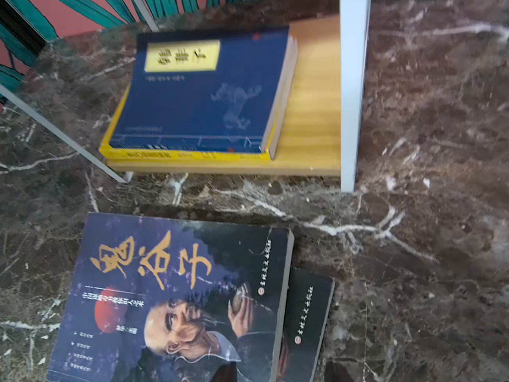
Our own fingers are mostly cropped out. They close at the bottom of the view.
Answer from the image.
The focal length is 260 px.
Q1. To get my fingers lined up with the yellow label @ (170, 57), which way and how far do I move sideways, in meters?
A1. left by 0.123 meters

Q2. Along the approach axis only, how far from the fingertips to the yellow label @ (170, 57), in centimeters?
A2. 27.8 centimeters

